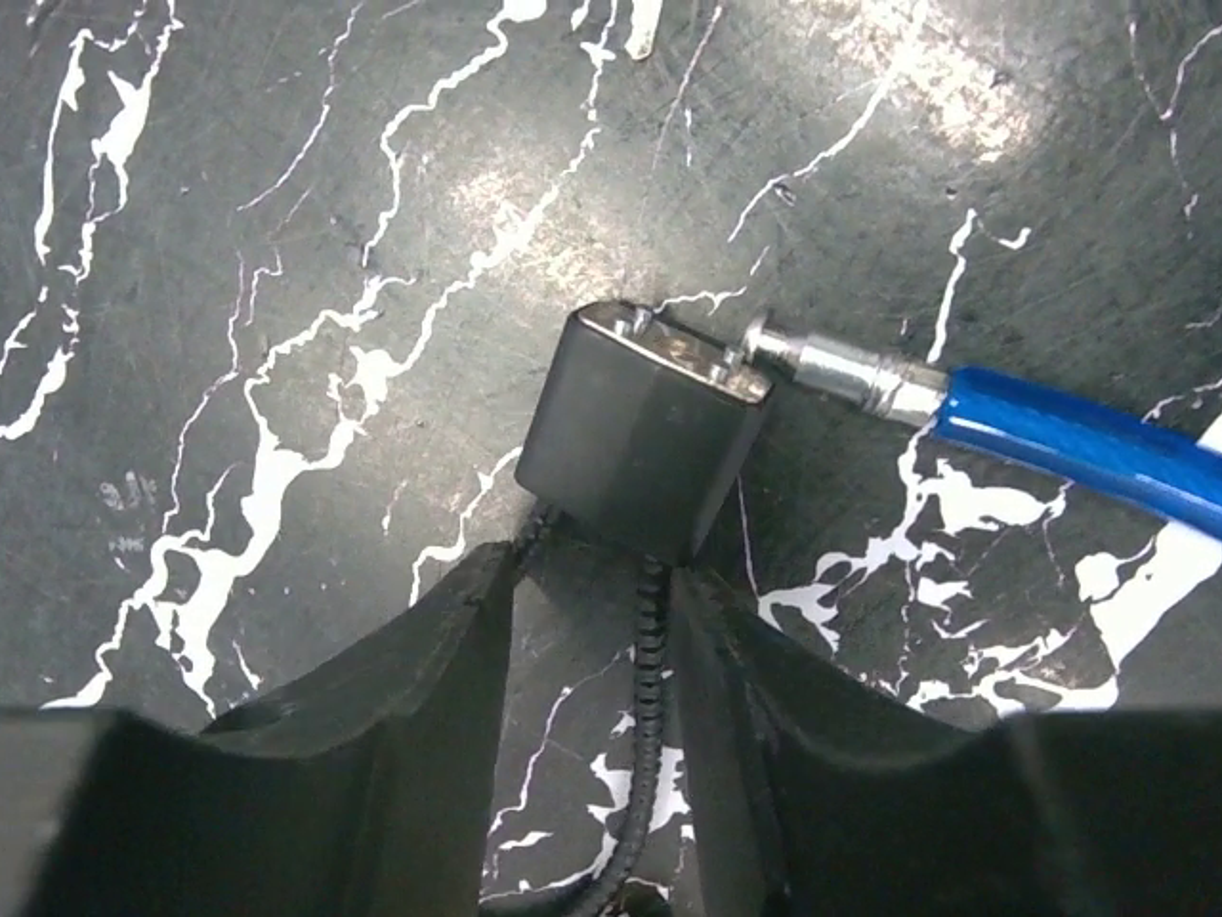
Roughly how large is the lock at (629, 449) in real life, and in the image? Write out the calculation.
True size ≈ 3.5 cm
Opposite edges: (593, 530), (683, 330)
Apparent size = √((683 − 593)² + (530 − 330)²) = 219 px
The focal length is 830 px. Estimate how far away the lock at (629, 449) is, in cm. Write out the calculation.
Distance = focal length × true size ÷ apparent size = 830 × 3.5 ÷ 219 = 13.3 cm
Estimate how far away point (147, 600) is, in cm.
17.8
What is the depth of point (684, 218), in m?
0.138
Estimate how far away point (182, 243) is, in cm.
15.6
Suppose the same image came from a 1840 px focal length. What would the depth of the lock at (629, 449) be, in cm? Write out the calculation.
Distance = focal length × true size ÷ apparent size = 1840 × 3.5 ÷ 219 = 29.4 cm
